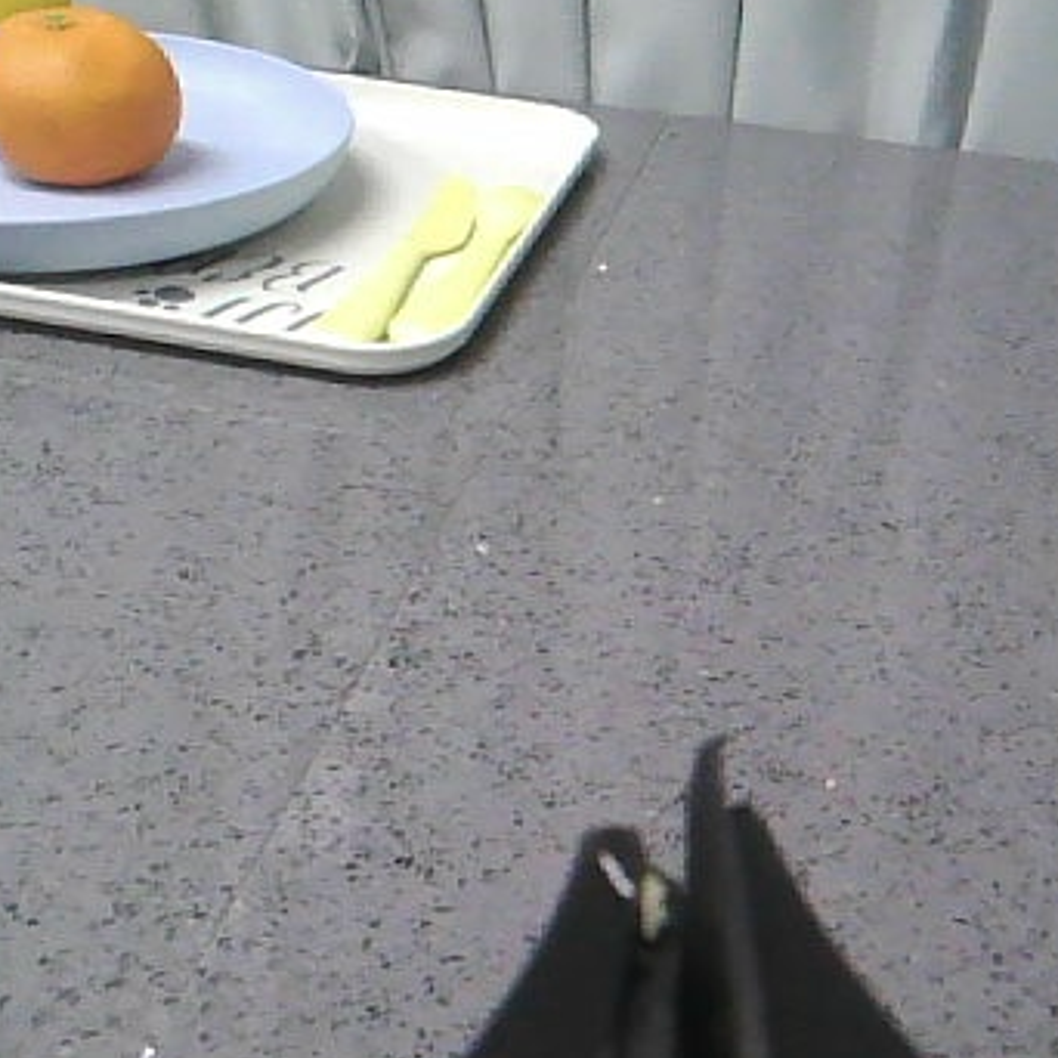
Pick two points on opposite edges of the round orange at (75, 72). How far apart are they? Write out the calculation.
Real size: about 6.4 cm
Opposite edges: (75, 7), (75, 184)
Size in pixels = 184 - 7 = 177 px
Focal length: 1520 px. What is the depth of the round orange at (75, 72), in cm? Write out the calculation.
Distance from the camera = focal length * real size / size in pixels = 1520 * 6.4 / 177 = 55.0 cm
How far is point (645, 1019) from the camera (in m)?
0.087
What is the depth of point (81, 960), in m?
0.287
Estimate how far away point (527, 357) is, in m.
0.512
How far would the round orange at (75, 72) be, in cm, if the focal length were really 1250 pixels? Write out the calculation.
Distance from the camera = focal length * real size / size in pixels = 1250 * 6.4 / 177 = 45.2 cm
